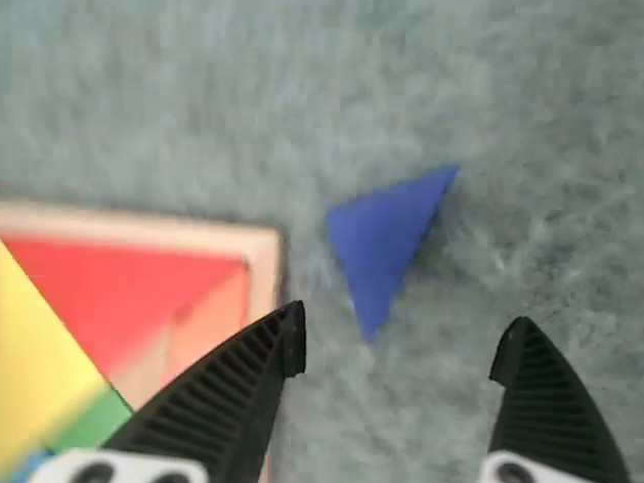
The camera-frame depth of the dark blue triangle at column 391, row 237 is 16.5 centimeters.
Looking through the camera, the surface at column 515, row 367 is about 10.4 centimeters away.
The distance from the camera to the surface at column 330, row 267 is 17.5 centimeters.
